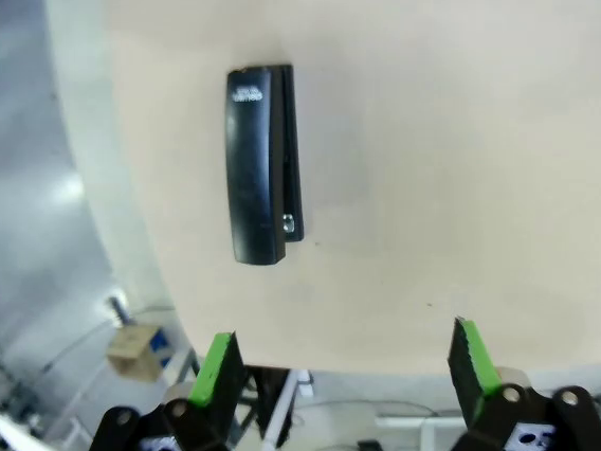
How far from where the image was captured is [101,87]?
0.960 metres

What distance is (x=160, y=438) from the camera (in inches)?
3.42

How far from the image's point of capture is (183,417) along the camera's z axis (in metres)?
0.093

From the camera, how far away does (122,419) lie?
89mm

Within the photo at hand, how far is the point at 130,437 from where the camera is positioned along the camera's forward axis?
0.275 ft

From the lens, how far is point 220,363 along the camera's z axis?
123 mm
